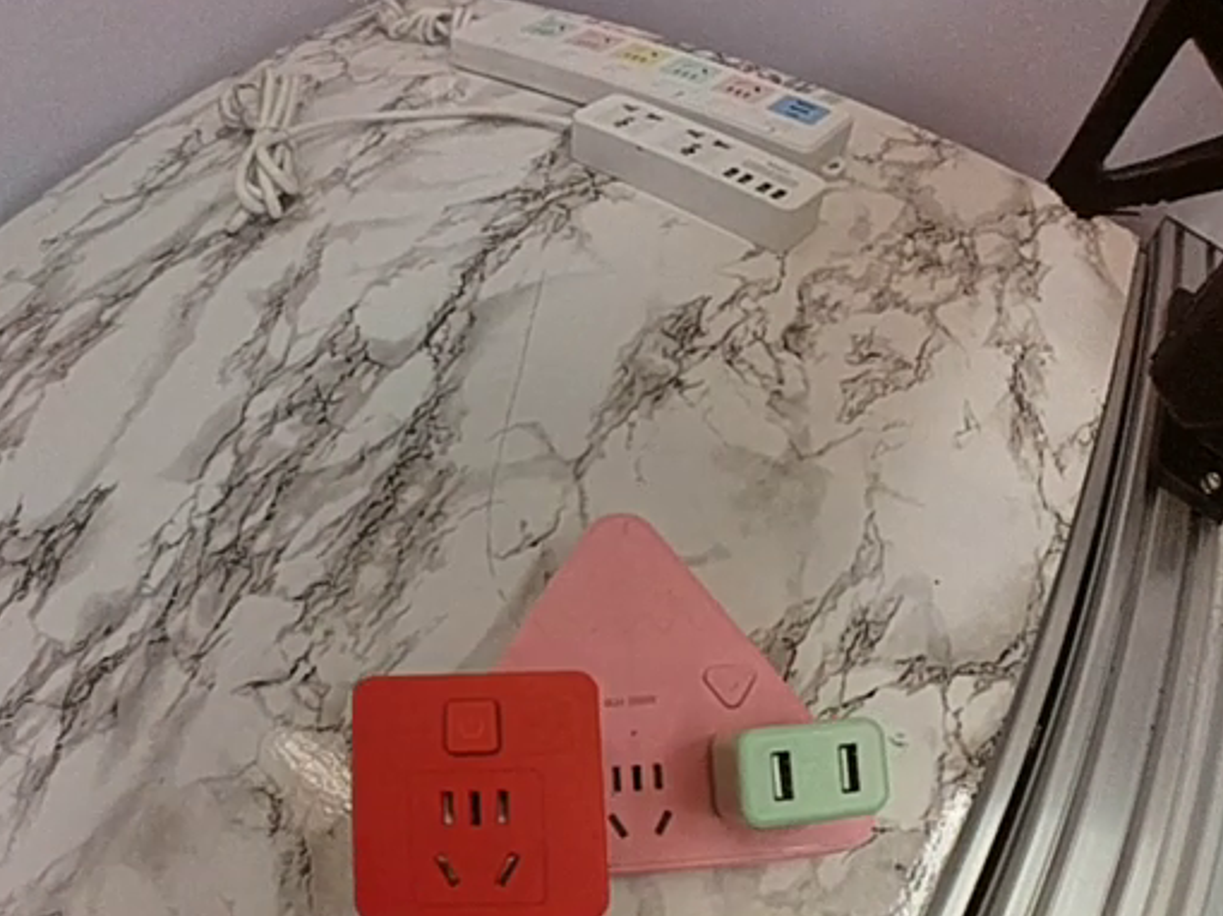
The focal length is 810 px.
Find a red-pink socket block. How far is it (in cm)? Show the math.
Pixel: (627, 619)
Edges: (571, 554), (752, 862)
Size in pixels = √((752 - 571)² + (862 - 554)²) = 357 px
Physical size ≈ 11.2 cm
Depth = focal length × physical size / size in pixels = 810 × 11.2 / 357 = 25.4 cm
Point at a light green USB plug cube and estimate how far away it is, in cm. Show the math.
Pixel: (787, 775)
Edges: (795, 727), (805, 824)
Size in pixels = √((805 - 795)² + (824 - 727)²) = 98 px
Physical size ≈ 2.5 cm
Depth = focal length × physical size / size in pixels = 810 × 2.5 / 98 = 20.7 cm
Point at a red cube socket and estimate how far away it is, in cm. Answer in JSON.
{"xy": [478, 766], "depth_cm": 17.9}
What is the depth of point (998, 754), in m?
0.287
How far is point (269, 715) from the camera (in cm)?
27.3
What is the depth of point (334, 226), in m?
0.416
